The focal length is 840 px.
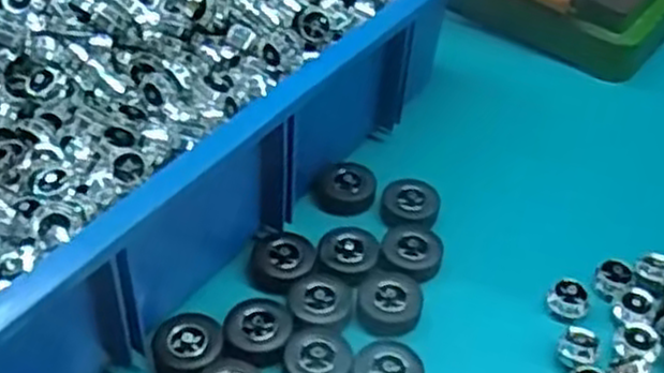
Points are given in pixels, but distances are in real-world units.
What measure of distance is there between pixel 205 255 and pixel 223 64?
0.474 feet

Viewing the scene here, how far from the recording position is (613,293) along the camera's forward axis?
0.505m

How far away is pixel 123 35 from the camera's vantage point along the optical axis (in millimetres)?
601

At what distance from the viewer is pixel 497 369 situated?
0.468 m

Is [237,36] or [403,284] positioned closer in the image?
[403,284]

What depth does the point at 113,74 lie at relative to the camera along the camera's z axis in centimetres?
58.0

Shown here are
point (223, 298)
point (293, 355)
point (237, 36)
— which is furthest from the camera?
point (237, 36)

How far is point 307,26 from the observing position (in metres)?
0.594

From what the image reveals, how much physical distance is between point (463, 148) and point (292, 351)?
0.265m

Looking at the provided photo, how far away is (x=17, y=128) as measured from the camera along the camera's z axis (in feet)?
1.864

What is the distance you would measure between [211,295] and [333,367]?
0.324 ft

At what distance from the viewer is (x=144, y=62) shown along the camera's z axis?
0.584m

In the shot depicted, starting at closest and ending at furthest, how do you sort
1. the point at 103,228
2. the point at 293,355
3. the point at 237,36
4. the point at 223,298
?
the point at 103,228
the point at 293,355
the point at 223,298
the point at 237,36

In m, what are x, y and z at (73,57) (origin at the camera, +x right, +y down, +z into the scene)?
(-0.180, -0.090, 0.593)

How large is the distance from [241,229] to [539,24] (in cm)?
35.3

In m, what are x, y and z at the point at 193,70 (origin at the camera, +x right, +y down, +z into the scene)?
(-0.094, -0.079, 0.574)

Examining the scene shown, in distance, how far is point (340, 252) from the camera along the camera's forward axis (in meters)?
0.515

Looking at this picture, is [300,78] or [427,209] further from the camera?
[427,209]

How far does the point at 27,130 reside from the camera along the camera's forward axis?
55.9 centimetres

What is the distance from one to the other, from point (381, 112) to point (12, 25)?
26.1 cm

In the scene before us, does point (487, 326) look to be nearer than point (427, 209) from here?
Yes

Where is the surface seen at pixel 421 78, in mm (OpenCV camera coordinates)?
(71, -86, 663)

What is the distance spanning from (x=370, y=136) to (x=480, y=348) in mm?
204
